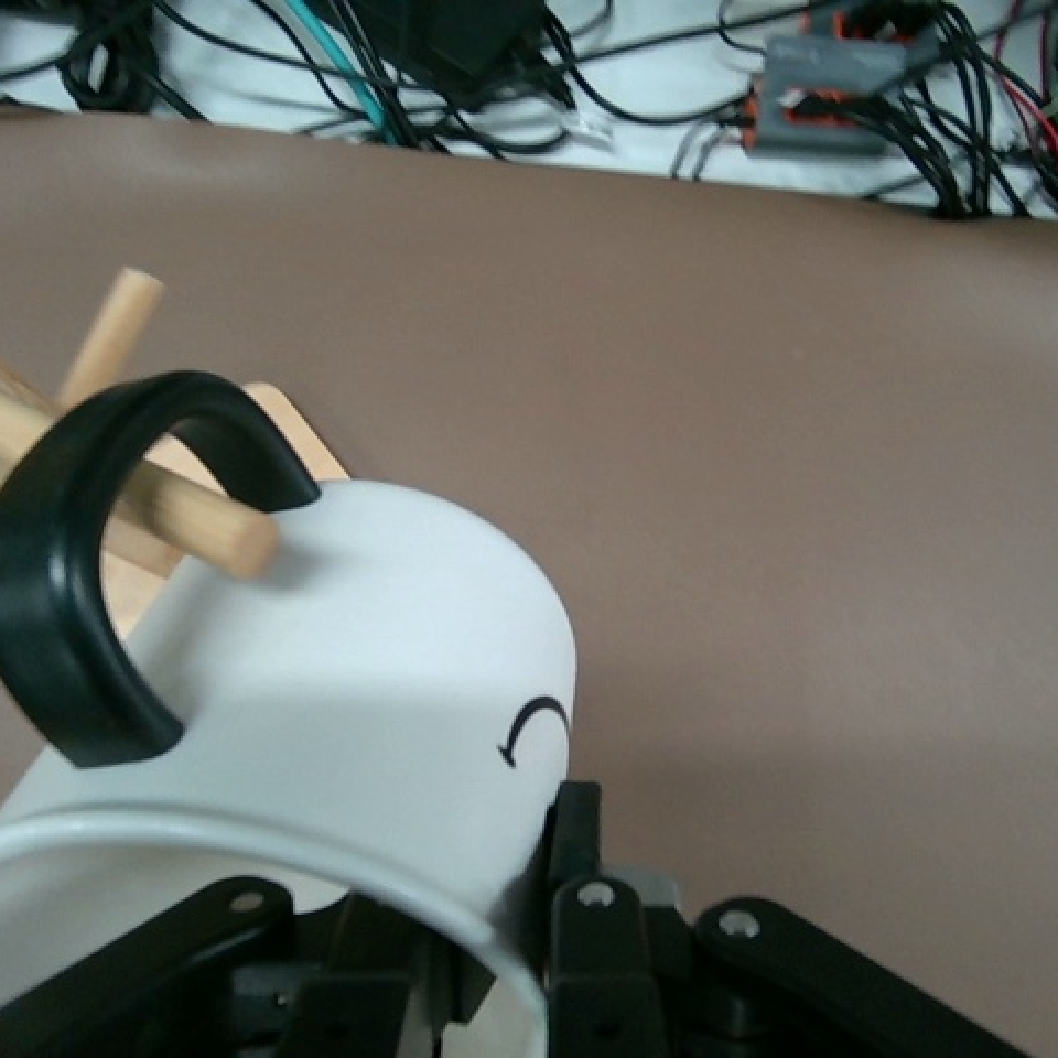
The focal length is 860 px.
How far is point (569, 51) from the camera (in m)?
0.54
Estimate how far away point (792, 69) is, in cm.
52.6
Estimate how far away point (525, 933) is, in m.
0.12
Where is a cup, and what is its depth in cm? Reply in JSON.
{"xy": [344, 721], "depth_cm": 12.6}
